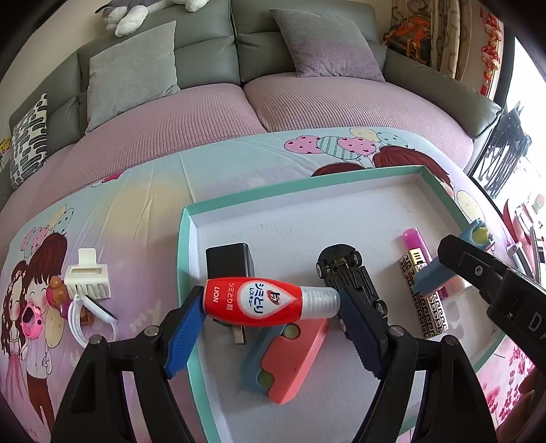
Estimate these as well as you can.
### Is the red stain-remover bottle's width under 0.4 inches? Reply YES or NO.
NO

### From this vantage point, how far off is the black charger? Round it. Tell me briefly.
Roughly 5 inches.

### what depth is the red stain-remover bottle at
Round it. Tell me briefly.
4 inches.

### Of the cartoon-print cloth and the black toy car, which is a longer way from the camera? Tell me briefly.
Looks like the cartoon-print cloth.

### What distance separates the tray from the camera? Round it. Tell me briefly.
It's roughly 7 inches from the lens.

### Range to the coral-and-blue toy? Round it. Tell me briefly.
5 inches or so.

